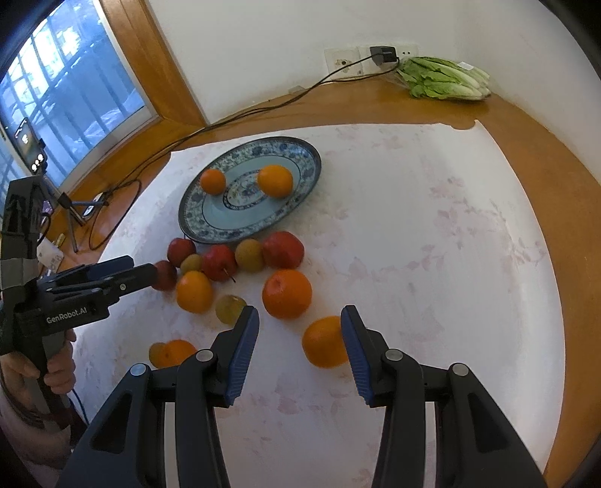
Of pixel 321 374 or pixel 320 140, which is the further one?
pixel 320 140

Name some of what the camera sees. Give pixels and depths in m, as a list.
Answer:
- lone orange [324, 346]: 0.125 m

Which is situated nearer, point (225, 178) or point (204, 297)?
point (204, 297)

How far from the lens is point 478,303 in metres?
0.130

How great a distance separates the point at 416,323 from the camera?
0.140 m

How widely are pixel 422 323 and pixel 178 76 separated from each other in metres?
0.624

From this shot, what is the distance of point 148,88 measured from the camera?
1.165ft

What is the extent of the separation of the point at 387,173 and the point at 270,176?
122 mm

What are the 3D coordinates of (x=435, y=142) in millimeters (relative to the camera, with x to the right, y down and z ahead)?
(173, -140, 235)

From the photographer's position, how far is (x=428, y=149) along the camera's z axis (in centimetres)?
23.1

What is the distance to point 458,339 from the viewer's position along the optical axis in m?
0.123

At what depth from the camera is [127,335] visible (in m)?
0.195

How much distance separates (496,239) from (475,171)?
9.4 cm

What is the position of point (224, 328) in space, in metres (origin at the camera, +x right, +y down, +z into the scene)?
(-0.062, 0.063, 0.176)

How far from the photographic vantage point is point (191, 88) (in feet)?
1.328

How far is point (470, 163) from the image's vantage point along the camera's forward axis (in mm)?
200

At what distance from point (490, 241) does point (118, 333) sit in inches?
15.59

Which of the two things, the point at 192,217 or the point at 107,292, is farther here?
the point at 192,217
